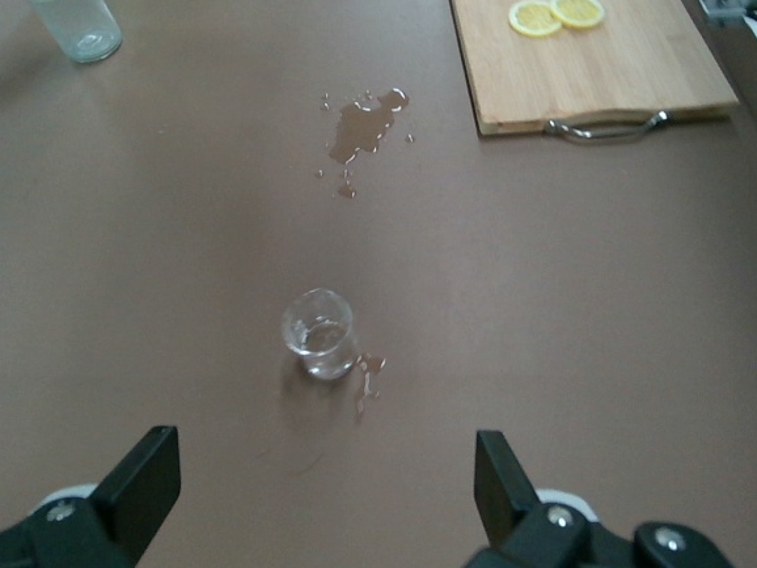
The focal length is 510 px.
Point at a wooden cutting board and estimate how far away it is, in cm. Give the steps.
Position in the image: (645, 63)
Opposite edges: (460, 38), (690, 18)
Span in the image = sqrt((690 - 460)^2 + (38 - 18)^2) = 231 px
Real span: about 24.2 cm
Distance = focal length * real span / span in the image = 510 * 24.2 / 231 = 53.4 cm
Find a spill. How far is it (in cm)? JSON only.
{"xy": [371, 364], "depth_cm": 39.0}
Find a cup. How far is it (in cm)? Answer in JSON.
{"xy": [316, 326], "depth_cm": 40.8}
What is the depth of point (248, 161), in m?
0.508
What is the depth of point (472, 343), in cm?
39.2
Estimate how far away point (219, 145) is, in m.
0.522
